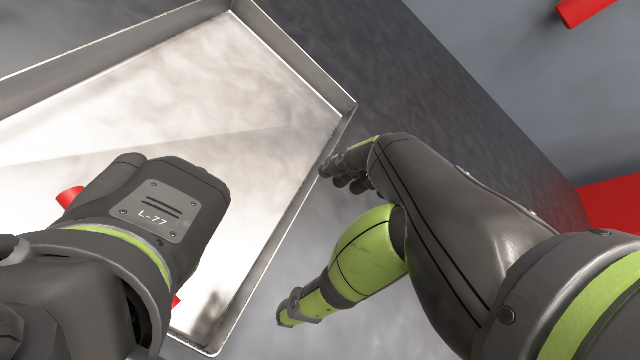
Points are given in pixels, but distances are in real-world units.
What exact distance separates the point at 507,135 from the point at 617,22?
0.76 m

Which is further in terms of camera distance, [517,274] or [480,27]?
[480,27]

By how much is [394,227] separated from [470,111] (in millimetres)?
1355

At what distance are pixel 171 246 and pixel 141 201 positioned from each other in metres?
0.03

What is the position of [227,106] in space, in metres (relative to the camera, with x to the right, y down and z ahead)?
(-0.173, -0.137, 0.474)

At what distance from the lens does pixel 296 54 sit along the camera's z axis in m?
0.58

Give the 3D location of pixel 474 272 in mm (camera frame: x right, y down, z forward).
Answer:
(40, 24, 66)

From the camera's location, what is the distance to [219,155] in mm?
430

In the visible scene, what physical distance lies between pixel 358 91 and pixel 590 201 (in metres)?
2.21

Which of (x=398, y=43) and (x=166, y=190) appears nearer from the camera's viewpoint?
(x=166, y=190)

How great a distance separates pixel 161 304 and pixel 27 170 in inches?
13.96

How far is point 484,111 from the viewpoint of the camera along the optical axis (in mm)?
1329

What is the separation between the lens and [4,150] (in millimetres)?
290

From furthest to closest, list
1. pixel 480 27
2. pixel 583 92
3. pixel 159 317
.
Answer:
1. pixel 583 92
2. pixel 480 27
3. pixel 159 317

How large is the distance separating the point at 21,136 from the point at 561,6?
1.98 metres

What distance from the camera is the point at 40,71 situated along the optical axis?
296 millimetres

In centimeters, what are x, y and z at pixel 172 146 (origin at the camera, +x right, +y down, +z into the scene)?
(-22.8, -5.2, 39.3)

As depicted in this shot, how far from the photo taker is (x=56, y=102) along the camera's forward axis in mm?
333

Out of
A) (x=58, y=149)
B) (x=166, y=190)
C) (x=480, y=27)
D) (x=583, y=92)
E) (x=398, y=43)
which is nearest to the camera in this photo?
(x=166, y=190)

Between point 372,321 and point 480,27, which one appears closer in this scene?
point 372,321

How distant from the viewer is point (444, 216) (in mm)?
78

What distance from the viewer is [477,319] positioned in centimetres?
6.2

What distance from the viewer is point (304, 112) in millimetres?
582
